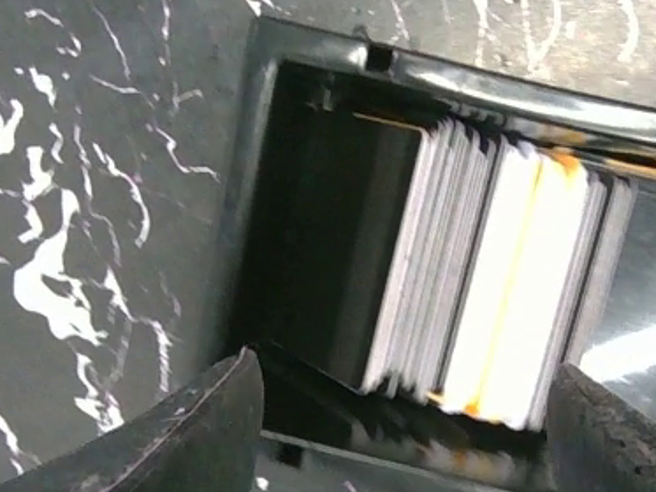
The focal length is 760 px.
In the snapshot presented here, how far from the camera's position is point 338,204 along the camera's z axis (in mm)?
257

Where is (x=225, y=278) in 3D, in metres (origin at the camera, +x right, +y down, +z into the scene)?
(-0.029, 0.010, 0.225)

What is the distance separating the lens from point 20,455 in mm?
316

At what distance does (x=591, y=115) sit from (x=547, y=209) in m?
0.054

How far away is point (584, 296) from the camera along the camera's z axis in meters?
0.248

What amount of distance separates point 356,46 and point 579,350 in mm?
129

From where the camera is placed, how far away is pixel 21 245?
0.304 m

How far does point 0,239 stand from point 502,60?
0.200m

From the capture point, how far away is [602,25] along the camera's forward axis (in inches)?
10.29

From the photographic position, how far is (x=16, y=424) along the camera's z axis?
314 mm

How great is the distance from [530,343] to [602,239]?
0.042 metres

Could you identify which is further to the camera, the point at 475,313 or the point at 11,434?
the point at 11,434

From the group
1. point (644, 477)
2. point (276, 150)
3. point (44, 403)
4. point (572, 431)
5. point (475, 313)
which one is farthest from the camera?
point (44, 403)

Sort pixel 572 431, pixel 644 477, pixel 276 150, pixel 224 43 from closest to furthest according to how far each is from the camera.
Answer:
pixel 644 477
pixel 572 431
pixel 276 150
pixel 224 43

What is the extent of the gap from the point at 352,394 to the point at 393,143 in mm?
84

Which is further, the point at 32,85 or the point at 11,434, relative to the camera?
the point at 11,434

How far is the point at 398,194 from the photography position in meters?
0.250

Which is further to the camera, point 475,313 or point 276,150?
point 475,313

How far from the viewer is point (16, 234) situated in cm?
30.4

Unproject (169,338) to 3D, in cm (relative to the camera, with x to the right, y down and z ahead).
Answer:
(-6.0, 3.6, 30.0)

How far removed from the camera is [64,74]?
0.960 ft

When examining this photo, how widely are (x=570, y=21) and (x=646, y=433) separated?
200 mm

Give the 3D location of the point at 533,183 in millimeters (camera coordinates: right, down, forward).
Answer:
(67, -20, 241)
